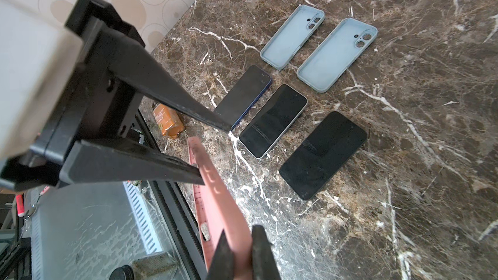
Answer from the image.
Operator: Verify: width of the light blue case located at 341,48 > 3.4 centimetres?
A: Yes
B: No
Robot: A
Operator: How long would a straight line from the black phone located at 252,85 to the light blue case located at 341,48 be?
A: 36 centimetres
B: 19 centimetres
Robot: B
